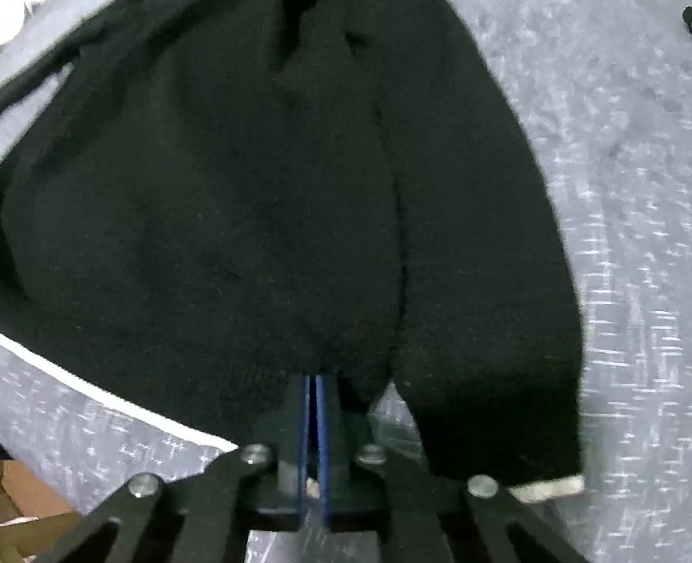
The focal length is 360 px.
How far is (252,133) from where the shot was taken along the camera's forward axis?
0.182m

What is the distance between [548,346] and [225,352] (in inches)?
5.42

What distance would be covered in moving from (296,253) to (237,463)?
0.325 feet

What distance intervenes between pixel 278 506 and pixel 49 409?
19.1cm

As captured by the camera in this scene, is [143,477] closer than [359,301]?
Yes

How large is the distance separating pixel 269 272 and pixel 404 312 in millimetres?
61

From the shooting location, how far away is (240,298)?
0.502 ft

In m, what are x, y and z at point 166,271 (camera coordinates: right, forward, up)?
(-0.089, 0.162, 0.005)

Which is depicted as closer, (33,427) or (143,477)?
(143,477)

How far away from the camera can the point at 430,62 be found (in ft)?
0.647

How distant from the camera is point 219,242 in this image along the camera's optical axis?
162 millimetres

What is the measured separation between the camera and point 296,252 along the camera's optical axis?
0.157 metres

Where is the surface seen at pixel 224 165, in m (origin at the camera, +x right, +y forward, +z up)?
(-0.064, 0.175, 0.062)

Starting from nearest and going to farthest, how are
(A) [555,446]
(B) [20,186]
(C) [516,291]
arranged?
(A) [555,446] → (C) [516,291] → (B) [20,186]

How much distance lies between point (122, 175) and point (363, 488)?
21.8 centimetres

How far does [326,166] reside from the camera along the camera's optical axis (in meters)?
0.171

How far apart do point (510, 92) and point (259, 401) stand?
0.780 feet

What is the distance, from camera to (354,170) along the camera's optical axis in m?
0.169

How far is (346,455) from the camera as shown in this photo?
3.30 inches

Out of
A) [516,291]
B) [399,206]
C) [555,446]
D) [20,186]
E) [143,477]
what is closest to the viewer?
[143,477]

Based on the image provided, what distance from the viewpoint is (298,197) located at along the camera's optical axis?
16.7 cm

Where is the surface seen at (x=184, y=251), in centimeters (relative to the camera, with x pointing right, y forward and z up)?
(-8.0, 16.3, 1.5)
